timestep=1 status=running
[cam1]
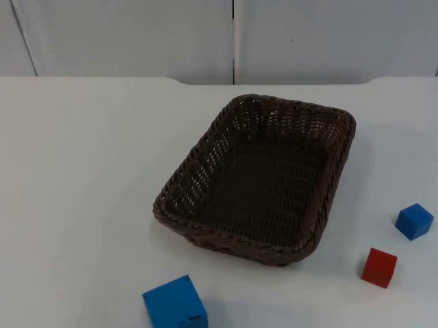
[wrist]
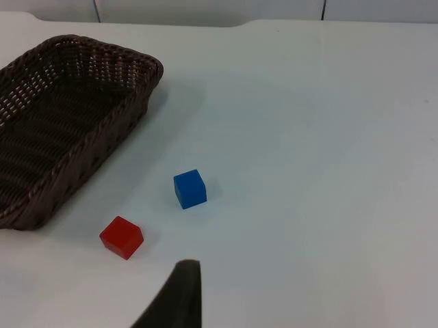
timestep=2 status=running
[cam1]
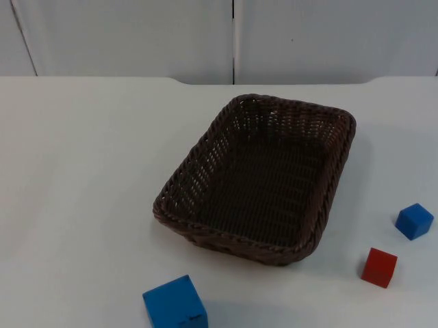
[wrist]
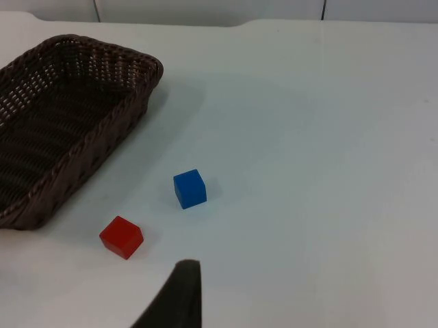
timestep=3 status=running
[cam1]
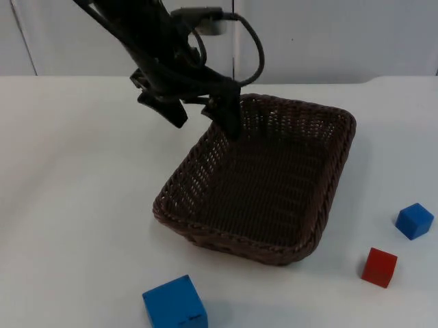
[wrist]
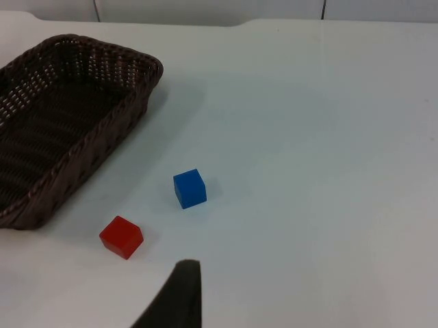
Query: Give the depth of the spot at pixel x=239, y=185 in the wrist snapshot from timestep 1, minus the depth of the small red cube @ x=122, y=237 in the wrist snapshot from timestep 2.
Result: 7.2 centimeters
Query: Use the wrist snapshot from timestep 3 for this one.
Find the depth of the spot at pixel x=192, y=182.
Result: roughly 46.0 centimeters
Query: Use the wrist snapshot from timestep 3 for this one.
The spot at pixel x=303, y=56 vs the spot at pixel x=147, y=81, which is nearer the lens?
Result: the spot at pixel x=147, y=81
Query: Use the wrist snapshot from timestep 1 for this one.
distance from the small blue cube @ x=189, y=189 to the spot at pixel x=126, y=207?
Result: roughly 8.0 centimeters
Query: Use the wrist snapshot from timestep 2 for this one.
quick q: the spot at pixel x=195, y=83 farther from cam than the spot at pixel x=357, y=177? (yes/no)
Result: yes
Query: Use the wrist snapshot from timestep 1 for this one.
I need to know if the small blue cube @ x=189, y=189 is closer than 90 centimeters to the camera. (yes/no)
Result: yes
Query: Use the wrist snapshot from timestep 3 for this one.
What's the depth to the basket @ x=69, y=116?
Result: roughly 55.9 centimeters
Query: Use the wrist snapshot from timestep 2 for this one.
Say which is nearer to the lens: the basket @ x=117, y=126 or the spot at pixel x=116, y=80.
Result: the basket @ x=117, y=126
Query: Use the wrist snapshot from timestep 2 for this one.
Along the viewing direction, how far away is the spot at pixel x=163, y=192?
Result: roughly 49.1 centimeters
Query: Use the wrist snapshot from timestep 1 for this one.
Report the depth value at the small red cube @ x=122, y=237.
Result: roughly 42.3 centimeters
